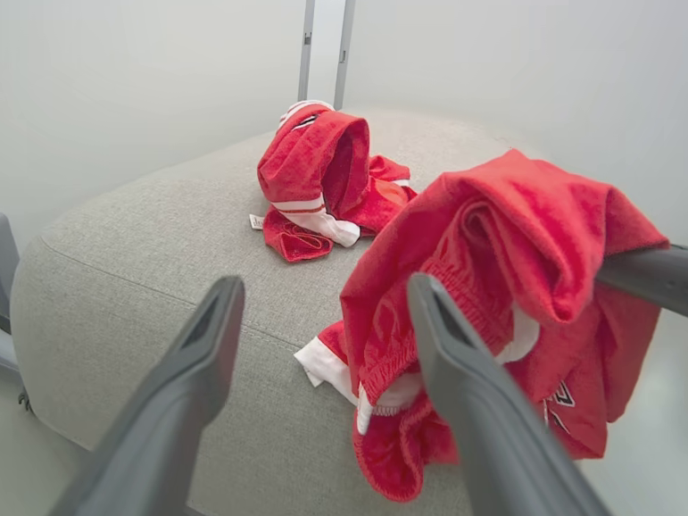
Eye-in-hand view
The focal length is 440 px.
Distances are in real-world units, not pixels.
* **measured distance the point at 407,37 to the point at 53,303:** 121.7 centimetres
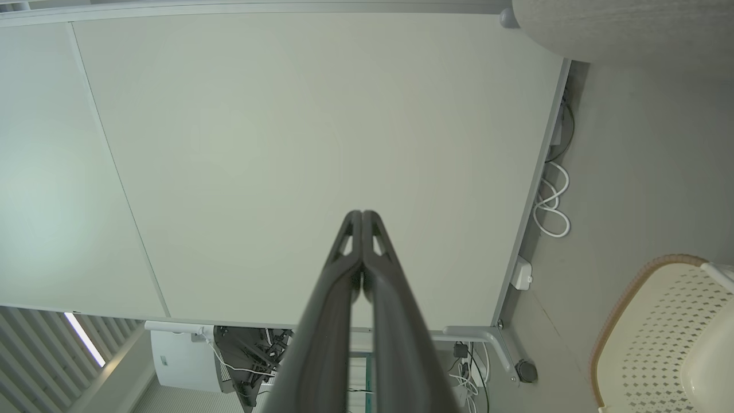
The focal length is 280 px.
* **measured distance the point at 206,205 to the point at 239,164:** 17.5 centimetres
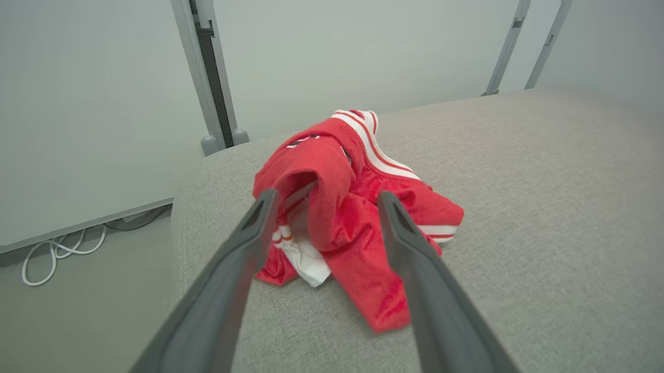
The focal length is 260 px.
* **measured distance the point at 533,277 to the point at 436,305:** 22.5 centimetres
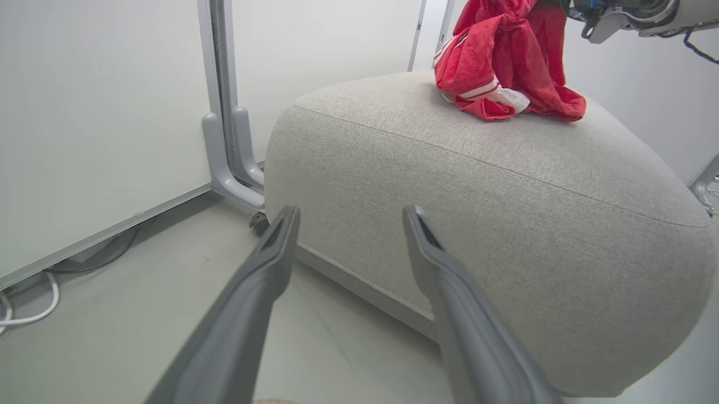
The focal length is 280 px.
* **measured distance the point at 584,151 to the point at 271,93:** 68.5 centimetres
